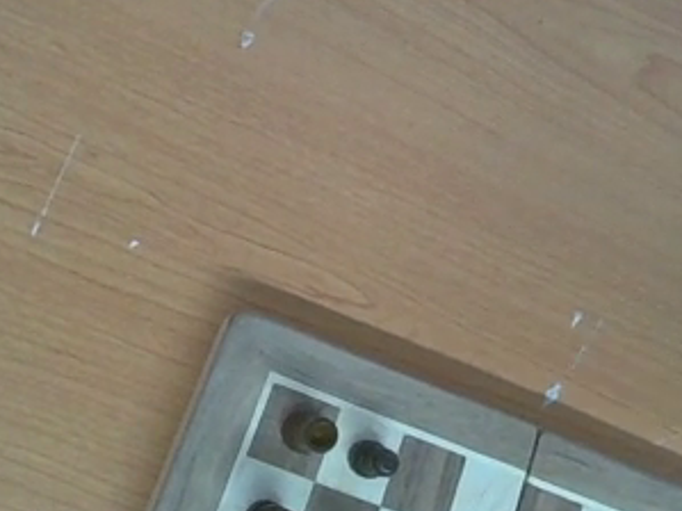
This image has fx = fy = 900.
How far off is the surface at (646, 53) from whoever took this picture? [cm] About 46.7 centimetres from the camera.
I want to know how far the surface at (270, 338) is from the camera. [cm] Roughly 36.5 centimetres.
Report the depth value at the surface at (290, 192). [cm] I'd estimate 40.0 centimetres.
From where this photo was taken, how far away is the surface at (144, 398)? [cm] 37.1 centimetres.
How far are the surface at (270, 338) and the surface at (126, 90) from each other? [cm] Best guess: 12.5 centimetres.
